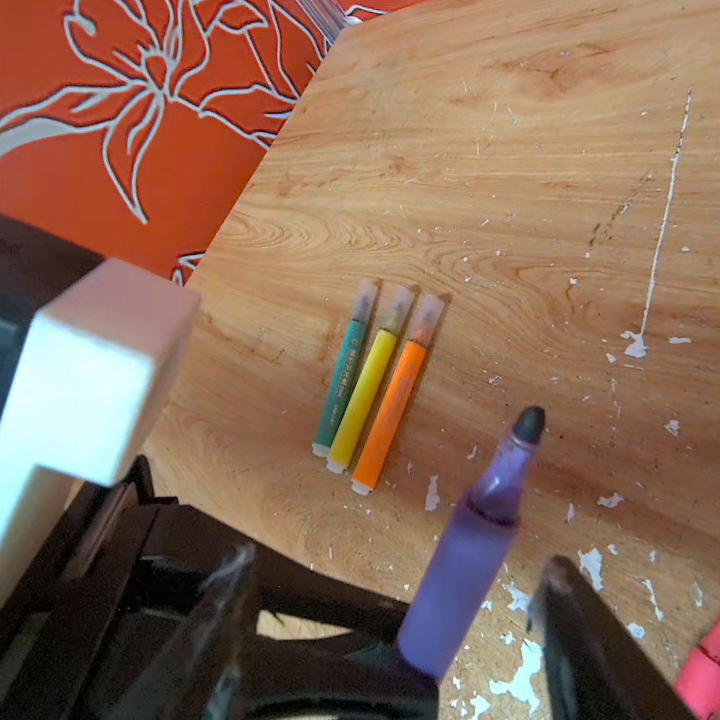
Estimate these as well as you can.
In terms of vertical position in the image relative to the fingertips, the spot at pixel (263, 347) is further up.
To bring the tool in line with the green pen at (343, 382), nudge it left.
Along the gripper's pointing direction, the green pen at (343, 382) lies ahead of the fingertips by 249 millimeters.
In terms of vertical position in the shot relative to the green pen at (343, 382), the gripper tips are further down.
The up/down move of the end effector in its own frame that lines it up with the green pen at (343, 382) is 137 millimeters down.
